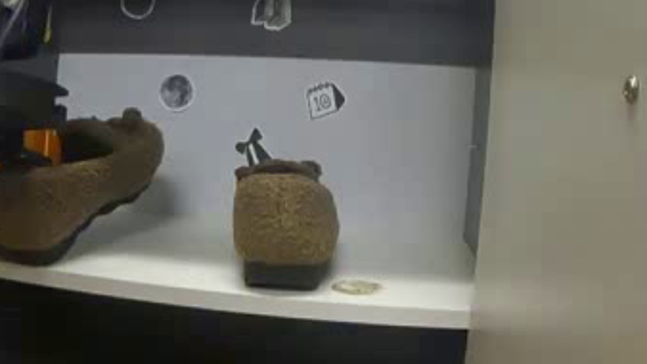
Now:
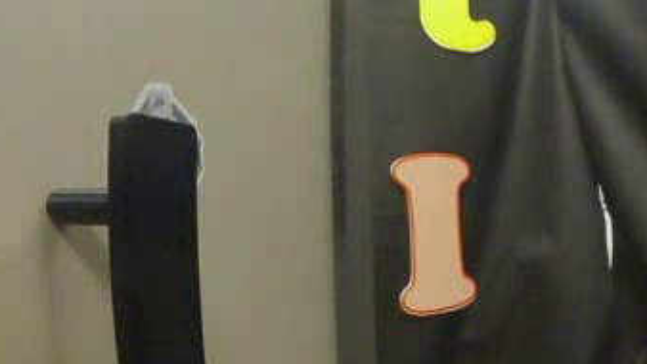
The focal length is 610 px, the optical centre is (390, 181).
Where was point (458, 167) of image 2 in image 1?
hidden
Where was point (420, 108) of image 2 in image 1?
out of view
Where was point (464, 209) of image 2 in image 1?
hidden
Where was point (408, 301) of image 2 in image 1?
hidden
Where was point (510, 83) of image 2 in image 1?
out of view
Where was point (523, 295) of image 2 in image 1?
out of view
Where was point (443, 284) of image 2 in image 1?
hidden
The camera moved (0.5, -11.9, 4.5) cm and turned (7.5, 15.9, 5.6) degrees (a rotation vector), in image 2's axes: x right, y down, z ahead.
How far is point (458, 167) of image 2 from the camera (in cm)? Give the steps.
In image 1: hidden, so can't triangulate
Depth by eye ≈ 111.6 cm
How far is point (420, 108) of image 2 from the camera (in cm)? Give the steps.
In image 1: out of view, so can't triangulate
Depth by eye ≈ 111.6 cm
